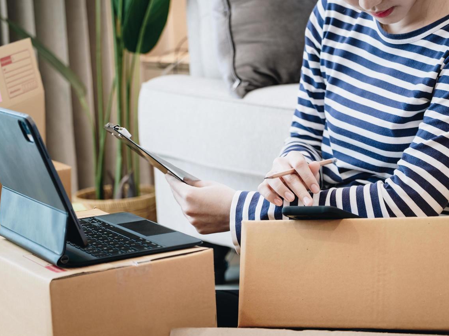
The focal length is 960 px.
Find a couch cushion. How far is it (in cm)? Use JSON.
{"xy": [216, 123], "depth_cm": 232.3}
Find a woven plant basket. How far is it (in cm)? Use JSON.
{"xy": [120, 204], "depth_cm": 281.6}
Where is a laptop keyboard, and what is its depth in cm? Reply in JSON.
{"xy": [111, 240], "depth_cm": 141.4}
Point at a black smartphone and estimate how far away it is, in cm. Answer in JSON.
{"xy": [317, 213], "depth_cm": 139.9}
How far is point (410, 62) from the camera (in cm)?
161.7
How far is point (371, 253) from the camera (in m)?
1.396
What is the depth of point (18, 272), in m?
1.327
